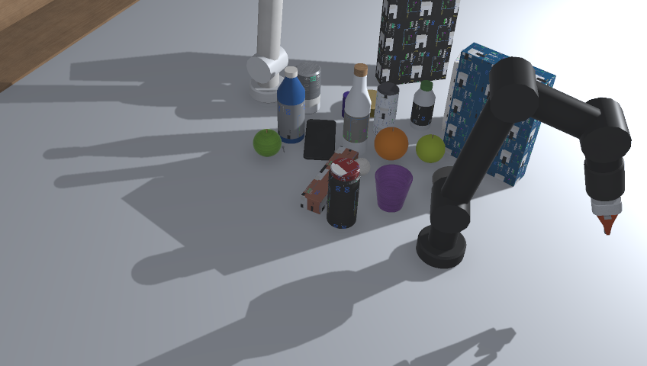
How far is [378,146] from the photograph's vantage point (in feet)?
4.955

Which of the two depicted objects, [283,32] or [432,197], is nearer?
[432,197]

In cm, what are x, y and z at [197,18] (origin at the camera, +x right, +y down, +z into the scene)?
(-39.4, -51.6, 202.6)

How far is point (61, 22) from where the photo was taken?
1.965m

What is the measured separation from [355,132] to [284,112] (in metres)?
0.174

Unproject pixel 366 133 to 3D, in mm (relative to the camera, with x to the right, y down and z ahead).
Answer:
(102, -116, 1523)

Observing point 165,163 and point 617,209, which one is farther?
point 165,163

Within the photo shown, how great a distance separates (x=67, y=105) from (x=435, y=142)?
941 millimetres

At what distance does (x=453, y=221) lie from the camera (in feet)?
3.982

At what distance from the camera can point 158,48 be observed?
1.887 m

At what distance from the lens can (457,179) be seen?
116.9cm

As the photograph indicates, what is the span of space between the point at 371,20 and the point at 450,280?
1.060 metres

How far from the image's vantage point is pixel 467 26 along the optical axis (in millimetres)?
2046

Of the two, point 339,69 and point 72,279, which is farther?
point 339,69

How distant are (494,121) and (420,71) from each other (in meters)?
0.736

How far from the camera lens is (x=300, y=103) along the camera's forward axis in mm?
1510

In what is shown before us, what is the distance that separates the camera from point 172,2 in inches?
82.62

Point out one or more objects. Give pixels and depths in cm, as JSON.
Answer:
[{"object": "bottle", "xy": [291, 107], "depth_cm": 150.6}, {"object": "cup", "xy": [392, 180], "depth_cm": 143.0}]
